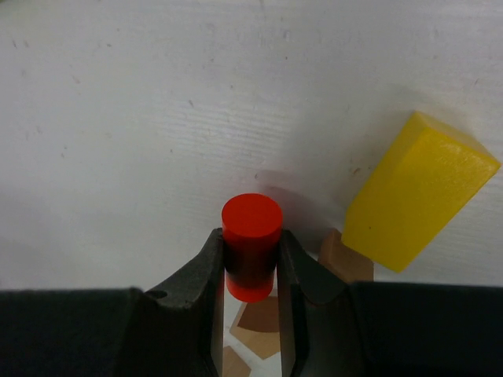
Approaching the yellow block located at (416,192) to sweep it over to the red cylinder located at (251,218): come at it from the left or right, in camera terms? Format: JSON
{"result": "right"}
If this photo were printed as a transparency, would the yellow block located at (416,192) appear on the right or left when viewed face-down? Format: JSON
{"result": "left"}
